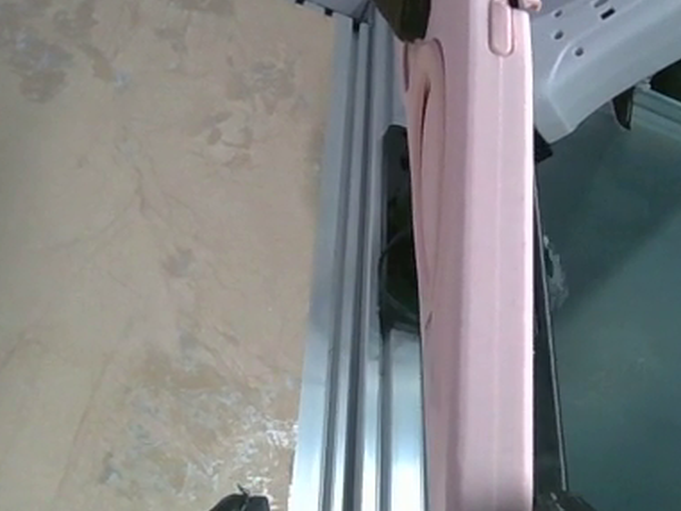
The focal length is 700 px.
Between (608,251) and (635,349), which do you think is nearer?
(635,349)

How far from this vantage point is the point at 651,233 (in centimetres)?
66.6

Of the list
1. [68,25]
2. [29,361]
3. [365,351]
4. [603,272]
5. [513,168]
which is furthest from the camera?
[603,272]

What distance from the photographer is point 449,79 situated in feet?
0.392

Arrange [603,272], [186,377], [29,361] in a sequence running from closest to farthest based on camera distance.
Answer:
[29,361], [186,377], [603,272]

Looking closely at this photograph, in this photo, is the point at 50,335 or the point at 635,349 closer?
the point at 50,335

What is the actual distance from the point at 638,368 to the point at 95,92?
46.4cm

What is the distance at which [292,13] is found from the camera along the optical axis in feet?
2.134

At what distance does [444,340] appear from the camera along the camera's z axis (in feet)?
0.345

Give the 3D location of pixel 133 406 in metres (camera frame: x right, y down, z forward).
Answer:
(-0.111, 0.082, 0.382)

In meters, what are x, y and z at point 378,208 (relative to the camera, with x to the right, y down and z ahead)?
(0.030, -0.036, 0.542)

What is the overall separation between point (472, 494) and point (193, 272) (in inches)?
14.55

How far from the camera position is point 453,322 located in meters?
0.102

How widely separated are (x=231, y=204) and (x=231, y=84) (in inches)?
4.84

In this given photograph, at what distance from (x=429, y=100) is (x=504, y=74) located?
0.102 feet

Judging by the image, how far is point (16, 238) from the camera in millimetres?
416

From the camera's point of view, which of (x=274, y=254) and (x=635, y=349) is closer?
(x=274, y=254)

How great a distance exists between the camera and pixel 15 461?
0.344 m

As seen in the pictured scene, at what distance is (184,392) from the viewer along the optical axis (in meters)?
0.397

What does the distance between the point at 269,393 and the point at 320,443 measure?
0.140ft

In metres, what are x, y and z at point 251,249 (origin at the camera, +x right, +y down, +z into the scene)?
(-0.059, -0.004, 0.474)

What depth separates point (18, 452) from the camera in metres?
0.348

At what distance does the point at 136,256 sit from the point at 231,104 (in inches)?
6.57
